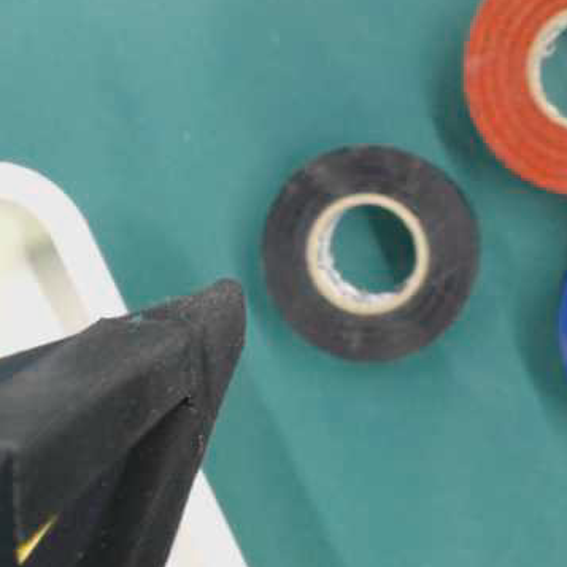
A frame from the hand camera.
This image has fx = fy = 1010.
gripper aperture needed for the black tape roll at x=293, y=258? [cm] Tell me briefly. The real width of the black tape roll at x=293, y=258 is roughly 6.8 cm.
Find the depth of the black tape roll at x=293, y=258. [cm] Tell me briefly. The distance from the camera to the black tape roll at x=293, y=258 is 31.9 cm.
